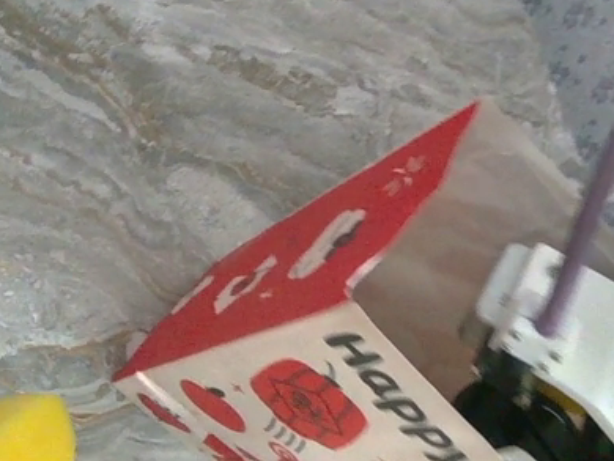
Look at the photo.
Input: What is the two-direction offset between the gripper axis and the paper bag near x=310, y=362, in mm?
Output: 23 mm to the left, then 72 mm down
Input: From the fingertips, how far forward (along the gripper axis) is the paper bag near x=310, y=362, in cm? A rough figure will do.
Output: ~10 cm
